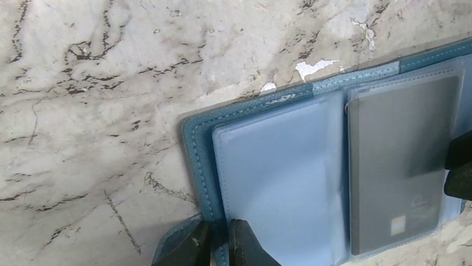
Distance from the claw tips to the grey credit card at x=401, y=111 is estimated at 98 mm.
